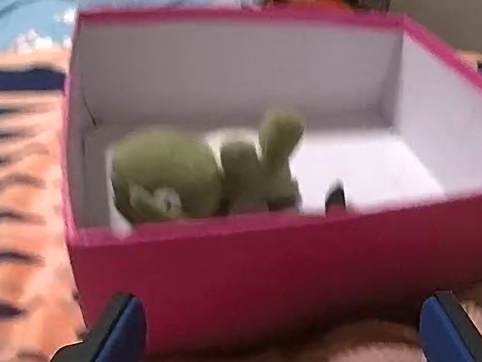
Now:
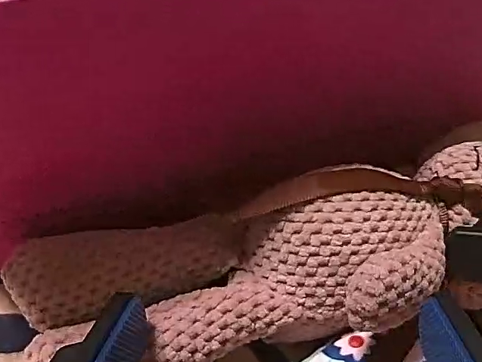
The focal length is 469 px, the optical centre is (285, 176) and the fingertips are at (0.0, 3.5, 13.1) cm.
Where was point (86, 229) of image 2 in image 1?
out of view
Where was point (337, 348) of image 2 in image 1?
out of view
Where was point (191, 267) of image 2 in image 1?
out of view
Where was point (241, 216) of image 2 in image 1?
[293, 358]
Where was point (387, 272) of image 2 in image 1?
out of view
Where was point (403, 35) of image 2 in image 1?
[433, 240]
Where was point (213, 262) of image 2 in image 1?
out of view
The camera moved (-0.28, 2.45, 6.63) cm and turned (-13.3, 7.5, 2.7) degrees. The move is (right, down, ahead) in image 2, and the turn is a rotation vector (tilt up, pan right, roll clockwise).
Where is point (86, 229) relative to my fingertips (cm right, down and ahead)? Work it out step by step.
Same point in image 1: out of view, so can't triangulate
Depth ≈ 15.1 cm
Right of the camera ≈ -6.9 cm
Down from the camera ≈ 1.9 cm
Offset = (right, down, depth) - fingertips = (-6.9, 1.9, 15.1) - (0.0, 3.5, 13.1) = (-6.9, -1.6, 2.0) cm
Between the fingers? no
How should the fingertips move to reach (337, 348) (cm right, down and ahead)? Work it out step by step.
Same point in image 1: out of view, so can't triangulate
Depth ≈ 13.6 cm
Right of the camera ≈ 1.6 cm
Down from the camera ≈ 5.3 cm
Offset = (right, down, depth) - fingertips = (1.6, 5.3, 13.6) - (0.0, 3.5, 13.1) = (1.6, 1.8, 0.5) cm
Between the fingers? no
